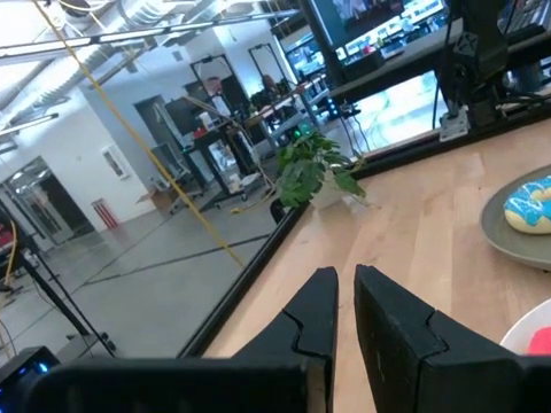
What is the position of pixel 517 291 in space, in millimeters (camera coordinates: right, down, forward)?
(208, 74, 301)

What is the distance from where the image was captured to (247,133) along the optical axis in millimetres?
4155

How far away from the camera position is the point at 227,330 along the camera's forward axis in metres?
0.497

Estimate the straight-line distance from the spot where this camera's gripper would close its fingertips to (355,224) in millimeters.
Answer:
495

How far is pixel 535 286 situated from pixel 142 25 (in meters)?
5.080

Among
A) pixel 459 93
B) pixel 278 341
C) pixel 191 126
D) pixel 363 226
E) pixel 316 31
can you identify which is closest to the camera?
pixel 278 341

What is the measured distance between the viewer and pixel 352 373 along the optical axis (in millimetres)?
319

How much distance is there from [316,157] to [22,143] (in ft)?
16.409

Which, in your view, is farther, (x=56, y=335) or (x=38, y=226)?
(x=38, y=226)

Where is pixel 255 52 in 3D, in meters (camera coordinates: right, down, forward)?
(-0.242, -1.947, 4.733)

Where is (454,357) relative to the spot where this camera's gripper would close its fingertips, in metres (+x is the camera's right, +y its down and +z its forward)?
(0.007, 0.003, -0.054)

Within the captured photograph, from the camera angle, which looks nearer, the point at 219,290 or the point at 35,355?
the point at 35,355

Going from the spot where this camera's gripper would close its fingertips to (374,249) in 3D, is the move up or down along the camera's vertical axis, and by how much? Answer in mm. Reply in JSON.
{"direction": "down", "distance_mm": 37}

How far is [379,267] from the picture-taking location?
44.6 cm

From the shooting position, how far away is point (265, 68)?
15.497 feet

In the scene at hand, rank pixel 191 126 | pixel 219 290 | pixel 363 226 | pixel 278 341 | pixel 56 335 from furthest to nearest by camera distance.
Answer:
pixel 191 126
pixel 56 335
pixel 219 290
pixel 363 226
pixel 278 341

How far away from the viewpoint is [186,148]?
4.393 meters

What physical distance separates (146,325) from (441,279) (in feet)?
8.531

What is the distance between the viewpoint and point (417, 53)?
3.421 ft

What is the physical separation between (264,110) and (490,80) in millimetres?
3708

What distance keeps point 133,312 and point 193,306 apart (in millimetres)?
713

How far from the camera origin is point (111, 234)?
5.117 metres

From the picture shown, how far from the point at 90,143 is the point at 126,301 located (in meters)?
2.504

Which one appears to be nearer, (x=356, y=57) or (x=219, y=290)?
(x=356, y=57)

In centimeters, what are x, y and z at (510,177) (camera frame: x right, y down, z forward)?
(31.9, -4.0, 47.7)

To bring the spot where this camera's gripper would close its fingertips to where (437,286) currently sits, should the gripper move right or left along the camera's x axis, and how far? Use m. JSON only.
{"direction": "right", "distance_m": 0.144}

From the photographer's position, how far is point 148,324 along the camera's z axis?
2.624 m
